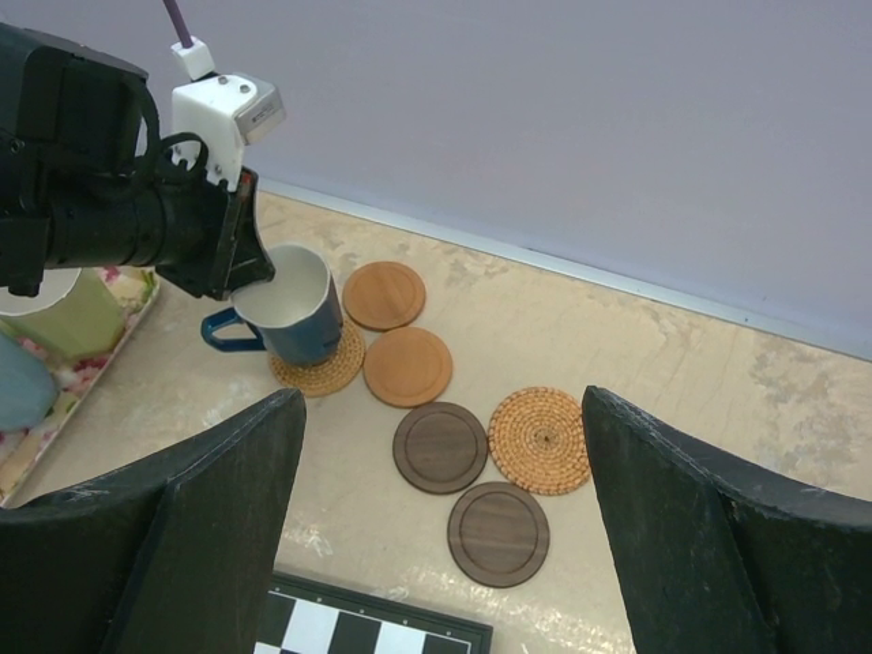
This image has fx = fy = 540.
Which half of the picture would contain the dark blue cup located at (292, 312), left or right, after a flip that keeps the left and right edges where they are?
Left
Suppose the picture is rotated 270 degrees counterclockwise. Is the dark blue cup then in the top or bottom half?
Top
